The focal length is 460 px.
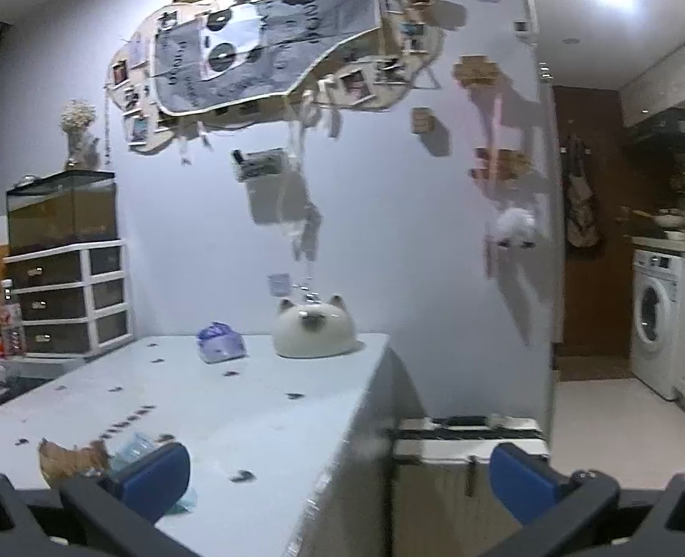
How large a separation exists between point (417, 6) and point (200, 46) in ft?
1.91

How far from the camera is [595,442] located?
6.091 feet

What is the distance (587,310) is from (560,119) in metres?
1.36

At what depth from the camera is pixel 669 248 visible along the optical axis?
2.17 metres

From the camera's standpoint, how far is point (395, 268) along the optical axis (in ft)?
3.62

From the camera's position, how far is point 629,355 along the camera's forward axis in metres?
2.68

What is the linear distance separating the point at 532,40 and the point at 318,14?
1.757 feet

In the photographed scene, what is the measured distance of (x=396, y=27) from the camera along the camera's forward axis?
3.363 feet

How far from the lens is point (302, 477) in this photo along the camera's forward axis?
474 millimetres

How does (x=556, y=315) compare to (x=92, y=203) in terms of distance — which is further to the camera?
(x=92, y=203)

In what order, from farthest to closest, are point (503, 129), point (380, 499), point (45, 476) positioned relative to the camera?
point (503, 129)
point (380, 499)
point (45, 476)

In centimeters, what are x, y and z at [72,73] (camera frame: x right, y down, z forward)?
(-88.4, -70.9, 123.9)

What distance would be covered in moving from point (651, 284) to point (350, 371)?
2.37 metres

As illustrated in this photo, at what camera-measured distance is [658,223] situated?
8.064 ft

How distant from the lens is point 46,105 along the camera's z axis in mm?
1272

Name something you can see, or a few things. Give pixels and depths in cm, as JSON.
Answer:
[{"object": "brown scrap", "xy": [76, 456], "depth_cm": 45.6}, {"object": "suitcase", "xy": [465, 480], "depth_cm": 88.1}]

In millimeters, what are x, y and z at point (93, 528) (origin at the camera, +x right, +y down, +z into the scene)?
(-45, 43, 65)

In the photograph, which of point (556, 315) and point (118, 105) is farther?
point (118, 105)
